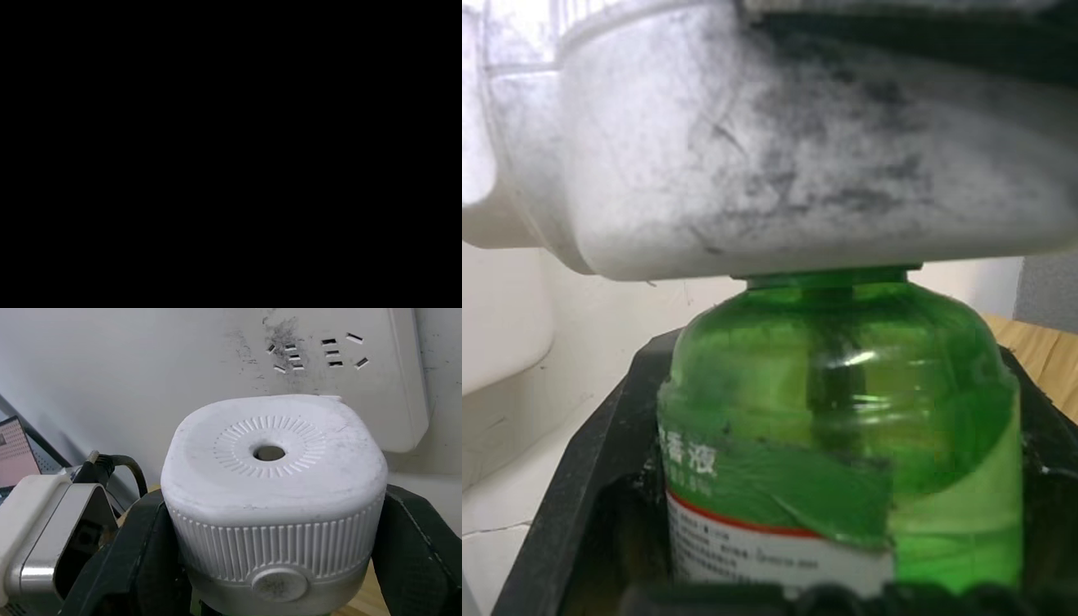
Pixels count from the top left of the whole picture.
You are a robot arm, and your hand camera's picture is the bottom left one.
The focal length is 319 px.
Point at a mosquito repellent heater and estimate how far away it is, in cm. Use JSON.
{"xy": [272, 499], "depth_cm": 6.7}
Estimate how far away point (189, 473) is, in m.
0.075
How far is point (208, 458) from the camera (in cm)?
8.1
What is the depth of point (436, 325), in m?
0.140
